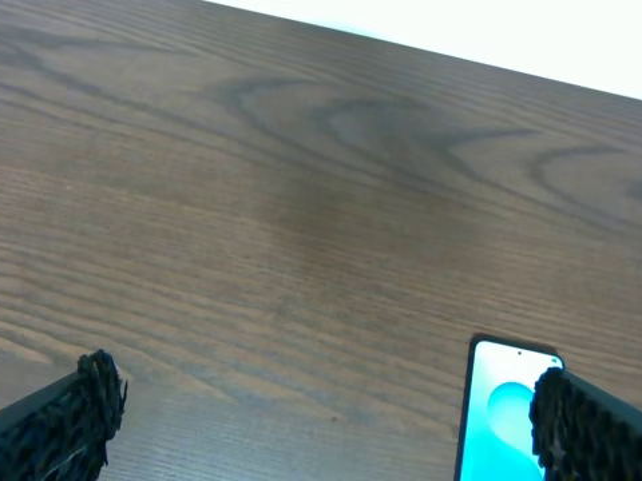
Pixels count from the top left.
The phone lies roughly 29.1 cm from the fingertips.
